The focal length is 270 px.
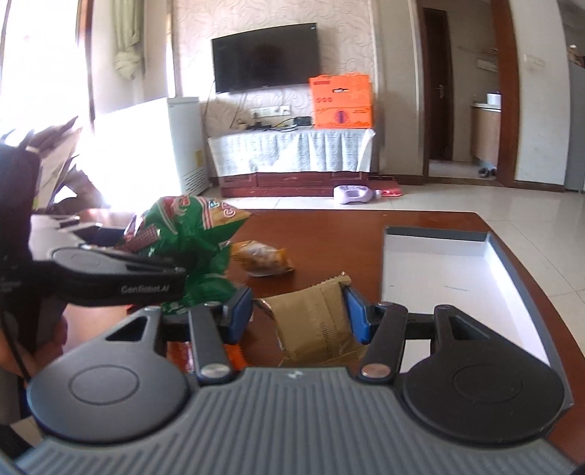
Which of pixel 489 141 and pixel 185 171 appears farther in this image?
pixel 489 141

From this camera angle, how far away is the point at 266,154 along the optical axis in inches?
79.86

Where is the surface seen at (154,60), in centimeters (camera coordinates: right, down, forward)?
(-145.5, -182.7, 211.5)

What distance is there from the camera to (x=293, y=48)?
1.883 m

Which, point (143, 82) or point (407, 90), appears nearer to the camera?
point (407, 90)

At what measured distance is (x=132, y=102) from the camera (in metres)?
2.314

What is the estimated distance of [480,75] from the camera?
2.557 meters

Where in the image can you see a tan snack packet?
(318,323)

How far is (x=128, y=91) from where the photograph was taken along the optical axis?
7.274 feet

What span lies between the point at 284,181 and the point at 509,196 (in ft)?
6.832

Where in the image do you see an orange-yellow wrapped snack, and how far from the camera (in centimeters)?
(263,258), 36.5 centimeters

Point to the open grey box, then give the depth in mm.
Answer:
(436,234), 388 mm

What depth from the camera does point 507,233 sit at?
132.6 cm

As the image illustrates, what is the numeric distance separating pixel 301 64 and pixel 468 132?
2.644 metres

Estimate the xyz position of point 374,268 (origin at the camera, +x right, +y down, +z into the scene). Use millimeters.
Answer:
(123, 47, 394)

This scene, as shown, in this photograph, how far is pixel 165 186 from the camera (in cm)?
206.3

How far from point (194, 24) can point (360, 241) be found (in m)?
2.758

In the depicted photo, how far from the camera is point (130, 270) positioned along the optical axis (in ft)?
0.482

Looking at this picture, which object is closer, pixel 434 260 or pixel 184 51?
pixel 434 260

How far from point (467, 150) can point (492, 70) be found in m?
1.311
